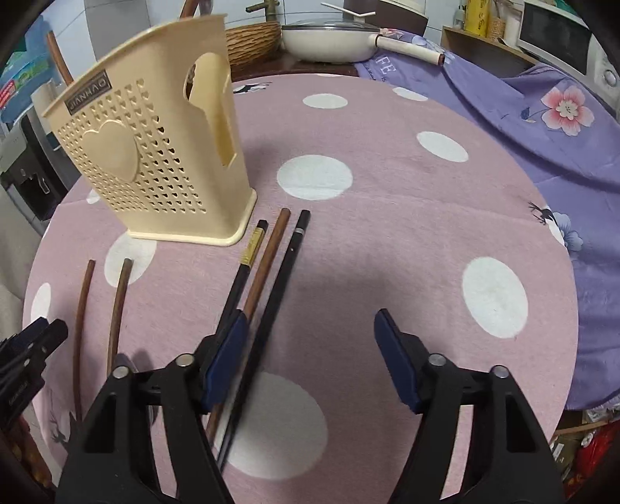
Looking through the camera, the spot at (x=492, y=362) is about 11 cm away.
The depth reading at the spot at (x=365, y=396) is 11 cm.
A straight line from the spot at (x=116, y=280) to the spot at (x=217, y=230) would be 11 cm long.
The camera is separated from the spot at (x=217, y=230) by 17 cm.
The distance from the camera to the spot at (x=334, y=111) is 30 cm.
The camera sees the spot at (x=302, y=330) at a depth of 14 cm.
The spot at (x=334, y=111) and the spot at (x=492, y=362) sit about 35 cm from each other.
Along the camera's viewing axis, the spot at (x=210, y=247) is 18 cm out.
